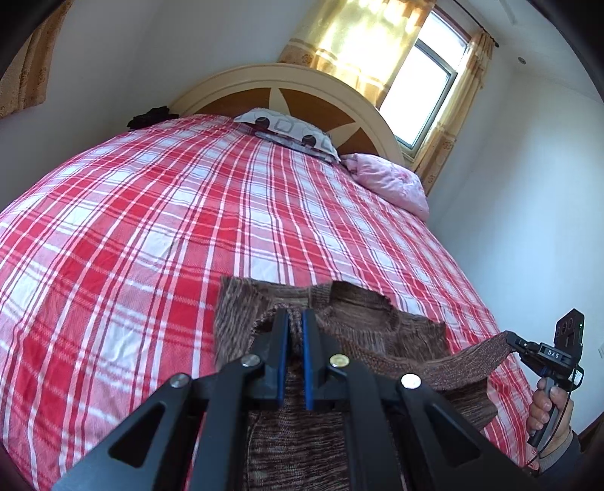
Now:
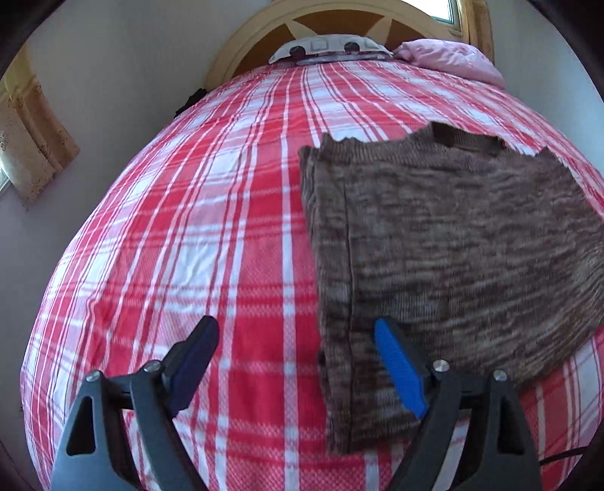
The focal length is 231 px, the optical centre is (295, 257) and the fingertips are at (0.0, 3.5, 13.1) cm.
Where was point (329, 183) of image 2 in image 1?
[236, 324]
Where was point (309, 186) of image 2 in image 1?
[222, 315]
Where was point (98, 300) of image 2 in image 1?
[27, 334]
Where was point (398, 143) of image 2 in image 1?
[298, 293]
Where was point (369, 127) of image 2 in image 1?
[283, 262]
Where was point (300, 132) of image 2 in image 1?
[226, 244]
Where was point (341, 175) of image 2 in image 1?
[248, 317]
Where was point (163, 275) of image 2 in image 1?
[93, 343]
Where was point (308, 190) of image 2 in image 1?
[220, 319]
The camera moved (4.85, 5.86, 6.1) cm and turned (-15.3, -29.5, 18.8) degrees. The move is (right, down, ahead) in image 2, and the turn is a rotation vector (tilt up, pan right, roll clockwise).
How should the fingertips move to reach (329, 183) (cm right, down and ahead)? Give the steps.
Match in image 1: (236, 324)
Lens distortion: too large to triangulate
Estimated depth ≈ 16.6 cm
Right of the camera ≈ 2.5 cm
Down from the camera ≈ -5.5 cm
Offset = (right, down, depth) - fingertips = (2.5, -5.5, 16.6) - (0.0, 3.5, 13.1) = (2.5, -9.0, 3.5) cm
Between the fingers? no
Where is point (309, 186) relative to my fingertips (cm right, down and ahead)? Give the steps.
Match in image 1: (222, 315)
Lens distortion: too large to triangulate
Estimated depth ≈ 18.5 cm
Right of the camera = (x - centre x) × depth / focal length = (309 - 295) × 18.5 / 231 = 1.1 cm
Down from the camera = (y - centre y) × depth / focal length = (186 - 257) × 18.5 / 231 = -5.7 cm
Offset = (right, down, depth) - fingertips = (1.1, -5.7, 18.5) - (0.0, 3.5, 13.1) = (1.1, -9.2, 5.4) cm
Between the fingers? no
